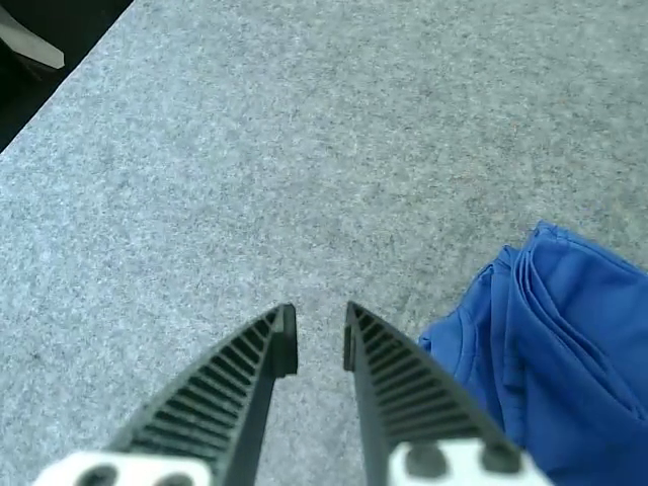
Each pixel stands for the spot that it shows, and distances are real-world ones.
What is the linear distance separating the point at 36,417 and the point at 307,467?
19.0cm

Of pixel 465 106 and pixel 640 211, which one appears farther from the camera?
pixel 465 106

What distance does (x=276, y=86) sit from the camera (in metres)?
0.40

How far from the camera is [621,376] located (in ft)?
0.82

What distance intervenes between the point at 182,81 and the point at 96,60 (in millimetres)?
97

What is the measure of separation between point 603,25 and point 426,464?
1.383 ft

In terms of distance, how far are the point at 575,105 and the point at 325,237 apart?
0.701ft

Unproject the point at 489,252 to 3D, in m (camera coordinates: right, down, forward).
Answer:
(0.114, 0.006, 0.313)

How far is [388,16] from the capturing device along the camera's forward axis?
0.41 meters

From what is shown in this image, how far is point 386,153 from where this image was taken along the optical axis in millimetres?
354

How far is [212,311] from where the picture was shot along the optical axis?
32.6 centimetres

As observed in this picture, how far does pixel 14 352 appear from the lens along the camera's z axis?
0.33 meters

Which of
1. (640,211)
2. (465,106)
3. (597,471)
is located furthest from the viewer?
(465,106)

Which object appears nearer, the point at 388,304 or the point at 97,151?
the point at 388,304

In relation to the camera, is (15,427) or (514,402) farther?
(15,427)

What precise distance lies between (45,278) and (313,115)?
0.25 metres

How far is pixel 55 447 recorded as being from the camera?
30.5 centimetres

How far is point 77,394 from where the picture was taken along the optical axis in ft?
1.04

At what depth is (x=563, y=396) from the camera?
0.828ft

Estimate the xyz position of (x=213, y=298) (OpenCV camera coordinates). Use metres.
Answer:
(-0.079, 0.039, 0.330)

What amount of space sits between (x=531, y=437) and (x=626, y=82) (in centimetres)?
27.4

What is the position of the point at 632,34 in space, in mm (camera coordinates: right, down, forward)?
(248, -167, 363)

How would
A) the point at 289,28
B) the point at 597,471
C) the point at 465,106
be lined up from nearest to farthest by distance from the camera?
the point at 597,471, the point at 465,106, the point at 289,28
